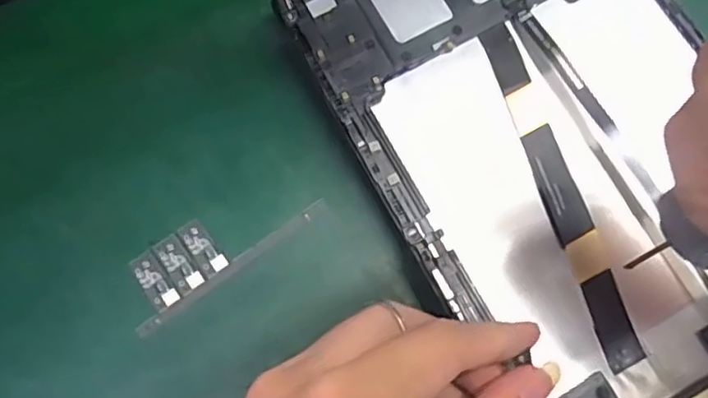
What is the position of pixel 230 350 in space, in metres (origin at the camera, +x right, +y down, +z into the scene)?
(-0.051, 0.063, 0.260)

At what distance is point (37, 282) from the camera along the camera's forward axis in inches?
10.75

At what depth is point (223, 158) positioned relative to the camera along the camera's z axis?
289mm

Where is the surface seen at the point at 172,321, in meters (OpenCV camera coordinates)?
(-0.076, 0.051, 0.263)

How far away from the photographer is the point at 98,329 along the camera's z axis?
26.5 centimetres

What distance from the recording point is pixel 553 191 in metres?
0.25

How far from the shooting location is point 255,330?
0.26m

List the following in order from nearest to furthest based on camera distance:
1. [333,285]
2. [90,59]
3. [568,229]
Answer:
[568,229]
[333,285]
[90,59]

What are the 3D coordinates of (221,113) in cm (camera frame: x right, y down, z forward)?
(-6.2, -4.0, 29.5)

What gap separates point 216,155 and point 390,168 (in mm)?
86

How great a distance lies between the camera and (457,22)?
0.888 ft

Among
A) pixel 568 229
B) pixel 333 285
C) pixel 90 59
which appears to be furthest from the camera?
pixel 90 59

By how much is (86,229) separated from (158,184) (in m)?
0.04

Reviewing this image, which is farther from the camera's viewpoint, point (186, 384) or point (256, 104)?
point (256, 104)

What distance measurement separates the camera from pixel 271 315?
0.860ft

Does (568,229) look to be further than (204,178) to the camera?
No

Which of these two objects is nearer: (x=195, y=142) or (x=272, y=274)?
(x=272, y=274)

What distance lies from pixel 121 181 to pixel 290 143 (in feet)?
0.26

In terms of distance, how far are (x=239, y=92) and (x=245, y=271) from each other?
3.42 inches

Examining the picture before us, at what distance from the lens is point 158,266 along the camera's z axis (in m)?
0.27

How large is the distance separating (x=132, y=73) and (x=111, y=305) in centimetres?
11.1

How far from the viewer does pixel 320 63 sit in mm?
265
